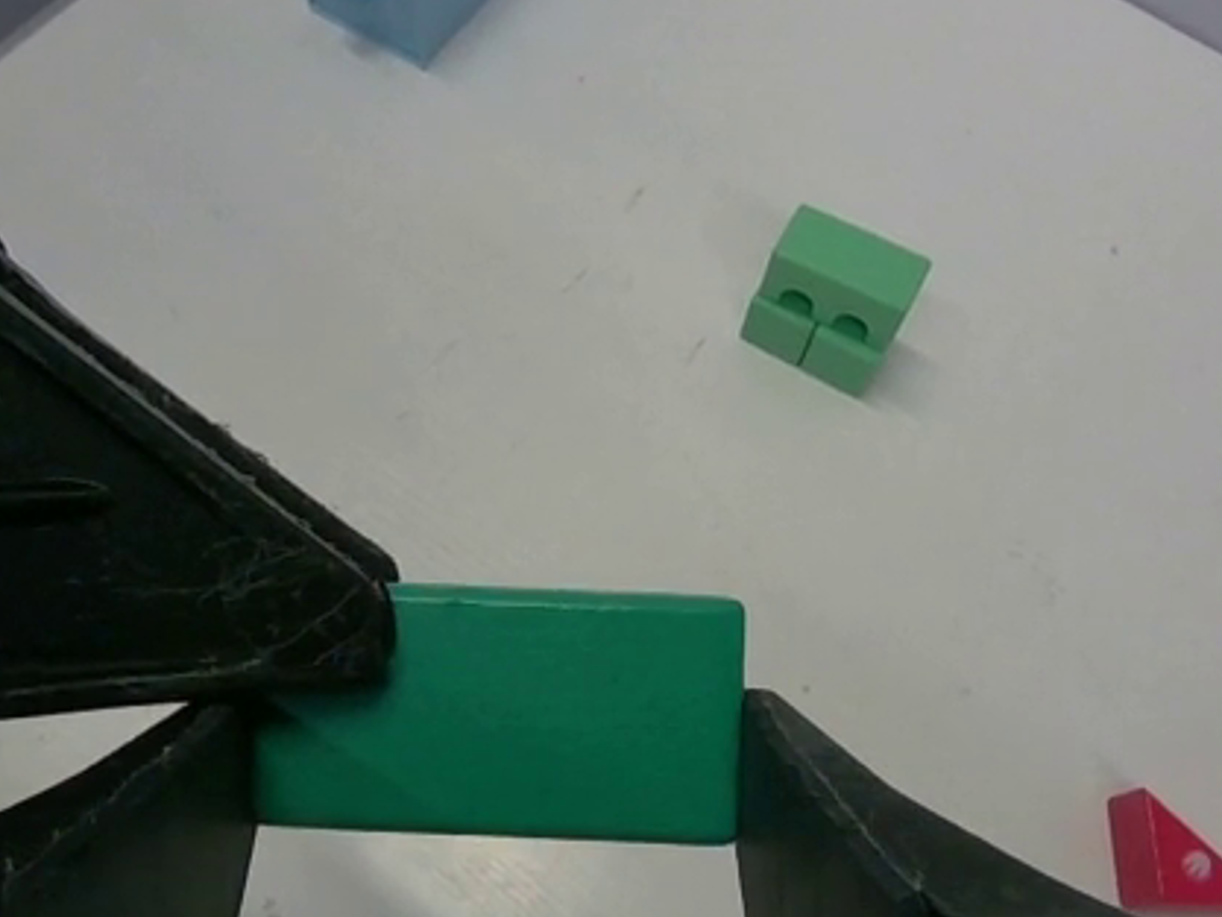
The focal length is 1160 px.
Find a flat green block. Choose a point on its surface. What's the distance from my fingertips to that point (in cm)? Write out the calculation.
Where the fingertips would meet: pixel (493, 716), depth ≈ 14.9 cm
Flat green block: pixel (508, 716), depth ≈ 13.9 cm
Ahead = object depth − fingertip depth = 13.9 − 14.9 = -1.0 cm
Right of the fingertips ≈ 0.2 cm
Down from the fingertips ≈ -0.1 cm
Distance = √(ahead² + right² + down²) = √((-1.0)² + 0.2² + (-0.1)²) = 1.0 cm
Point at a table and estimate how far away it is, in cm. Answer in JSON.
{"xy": [455, 256], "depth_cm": 53.2}
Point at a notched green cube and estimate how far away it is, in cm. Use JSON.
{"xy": [839, 297], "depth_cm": 46.8}
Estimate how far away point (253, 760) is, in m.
0.141
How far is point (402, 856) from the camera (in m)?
0.434
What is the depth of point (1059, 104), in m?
0.573
